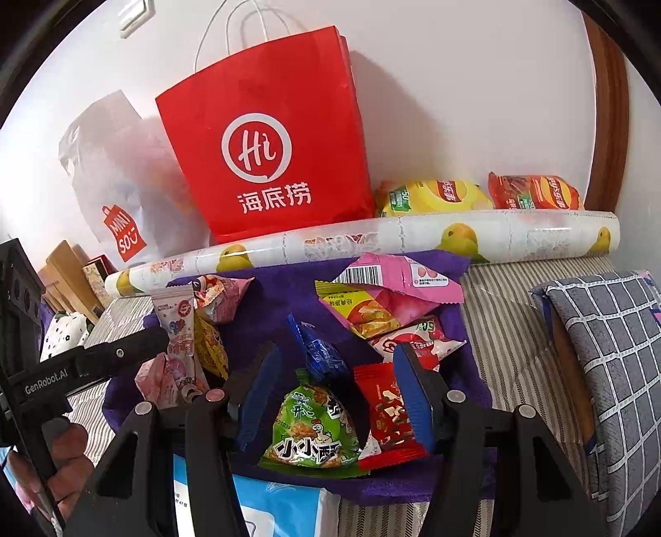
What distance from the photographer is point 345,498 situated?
4.24 inches

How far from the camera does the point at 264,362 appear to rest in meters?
0.097

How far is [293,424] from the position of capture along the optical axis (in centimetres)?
13.4

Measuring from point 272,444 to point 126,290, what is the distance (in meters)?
0.380

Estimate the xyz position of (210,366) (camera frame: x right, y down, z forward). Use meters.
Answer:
(-0.109, 0.074, 0.192)

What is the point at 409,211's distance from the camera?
29.7 centimetres

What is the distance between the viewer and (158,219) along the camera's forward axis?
29.1 cm

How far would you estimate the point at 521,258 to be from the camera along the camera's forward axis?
239 millimetres

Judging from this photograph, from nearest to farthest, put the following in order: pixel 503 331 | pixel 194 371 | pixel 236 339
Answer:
1. pixel 194 371
2. pixel 503 331
3. pixel 236 339

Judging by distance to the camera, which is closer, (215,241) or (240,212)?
(240,212)

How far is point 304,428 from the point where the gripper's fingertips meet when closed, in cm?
5.5

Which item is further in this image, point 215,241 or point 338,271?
point 215,241

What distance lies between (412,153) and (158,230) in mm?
391

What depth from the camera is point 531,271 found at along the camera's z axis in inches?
9.35

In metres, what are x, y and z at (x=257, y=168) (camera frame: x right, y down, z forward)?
(-0.088, -0.126, 0.257)

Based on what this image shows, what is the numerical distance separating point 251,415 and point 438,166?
39.4cm

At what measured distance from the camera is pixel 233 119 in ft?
0.709

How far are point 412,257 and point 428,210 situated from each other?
9.3cm

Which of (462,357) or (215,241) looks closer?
(462,357)

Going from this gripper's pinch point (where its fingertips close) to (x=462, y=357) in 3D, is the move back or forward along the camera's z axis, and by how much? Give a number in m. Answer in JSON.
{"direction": "forward", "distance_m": 0.026}

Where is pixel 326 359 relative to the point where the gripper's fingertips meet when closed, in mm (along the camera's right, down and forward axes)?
(-7, 13, 28)

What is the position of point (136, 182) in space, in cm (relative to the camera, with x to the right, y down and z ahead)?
(-26.9, -13.3, 24.6)

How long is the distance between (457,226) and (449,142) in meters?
0.178

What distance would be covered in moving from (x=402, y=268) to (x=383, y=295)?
0.024 metres

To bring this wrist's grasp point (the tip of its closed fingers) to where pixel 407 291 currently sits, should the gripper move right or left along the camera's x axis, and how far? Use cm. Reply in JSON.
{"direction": "right", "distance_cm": 4.9}

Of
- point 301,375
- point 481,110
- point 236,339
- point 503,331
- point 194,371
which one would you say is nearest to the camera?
point 301,375

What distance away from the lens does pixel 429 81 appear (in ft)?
0.836
